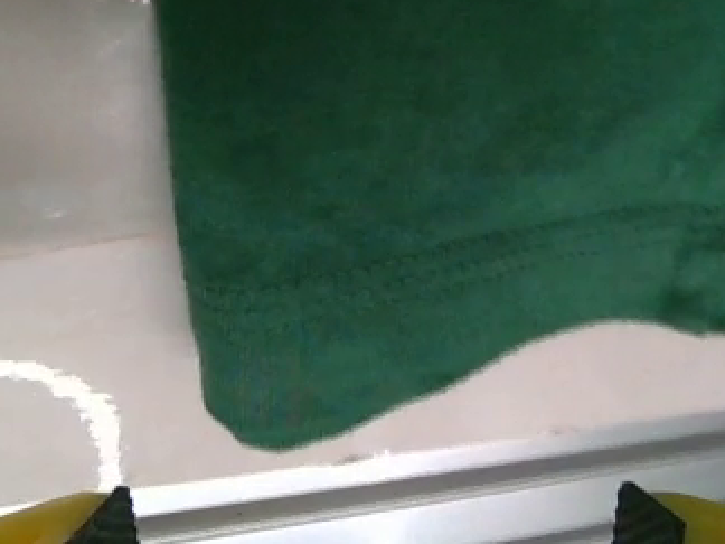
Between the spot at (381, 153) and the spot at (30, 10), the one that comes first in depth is the spot at (30, 10).
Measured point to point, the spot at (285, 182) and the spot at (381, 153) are 1.4 centimeters apart.
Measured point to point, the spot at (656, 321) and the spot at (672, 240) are 2.0 centimeters apart.
